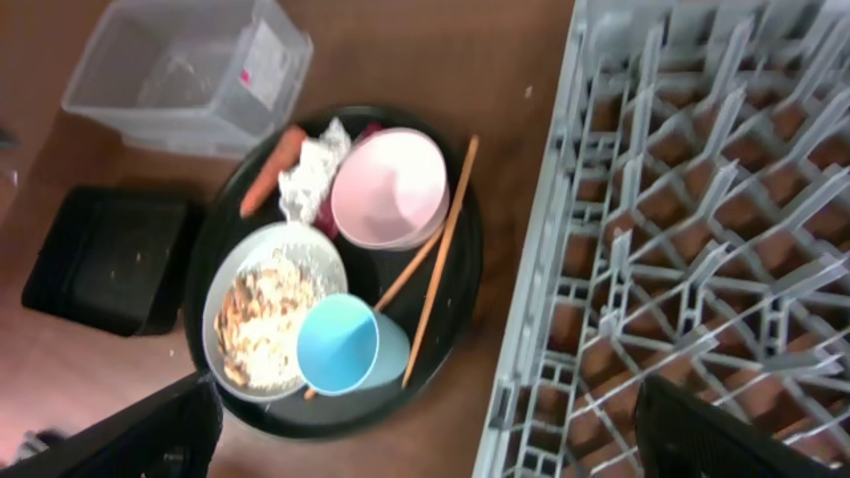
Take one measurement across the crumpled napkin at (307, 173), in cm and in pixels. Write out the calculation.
Real size ≈ 13.5 cm
Endpoints: (286, 219), (334, 119)
Size in the image = √((334 − 286)² + (219 − 119)²) = 111 px
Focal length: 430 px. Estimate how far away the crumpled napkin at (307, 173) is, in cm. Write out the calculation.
Distance from the camera = focal length × real size / size in the image = 430 × 13.5 / 111 = 52.3 cm
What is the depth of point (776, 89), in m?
0.347
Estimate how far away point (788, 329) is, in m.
0.296
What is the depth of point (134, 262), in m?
0.594
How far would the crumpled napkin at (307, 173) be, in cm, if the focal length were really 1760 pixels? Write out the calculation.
Distance from the camera = focal length × real size / size in the image = 1760 × 13.5 / 111 = 214.1 cm
